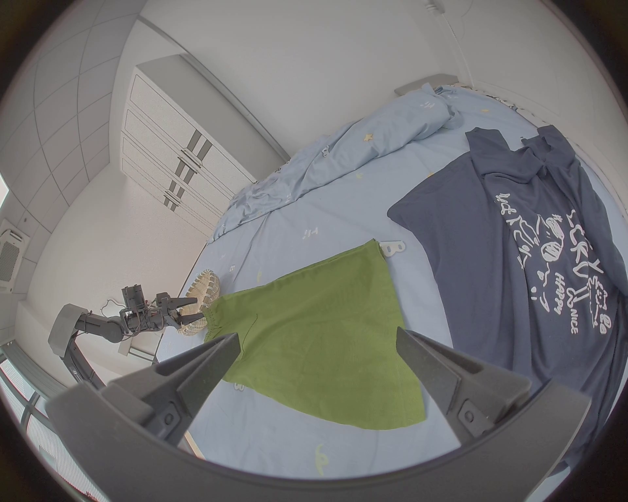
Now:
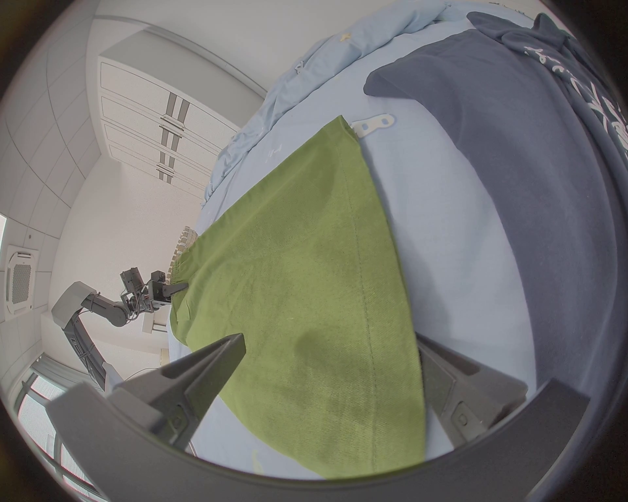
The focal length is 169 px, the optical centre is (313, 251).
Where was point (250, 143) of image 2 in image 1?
[274, 205]
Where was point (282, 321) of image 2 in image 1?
[349, 358]
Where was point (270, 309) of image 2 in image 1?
[339, 352]
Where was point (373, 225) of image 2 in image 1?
[394, 313]
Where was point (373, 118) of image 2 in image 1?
[393, 242]
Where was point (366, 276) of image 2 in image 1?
[392, 335]
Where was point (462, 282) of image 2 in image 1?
[430, 337]
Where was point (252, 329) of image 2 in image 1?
[327, 364]
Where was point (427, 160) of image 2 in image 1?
[420, 281]
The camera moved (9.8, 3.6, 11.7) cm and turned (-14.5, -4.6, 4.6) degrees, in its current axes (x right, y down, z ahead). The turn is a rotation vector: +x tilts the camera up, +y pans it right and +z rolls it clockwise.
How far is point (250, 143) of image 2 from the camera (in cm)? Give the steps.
Match in image 1: (274, 205)
Lens distortion: too large to triangulate
Depth by eye ~ 54.2 cm
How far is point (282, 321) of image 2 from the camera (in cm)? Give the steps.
Match in image 1: (349, 358)
Lens distortion: too large to triangulate
Depth by eye ~ 11.3 cm
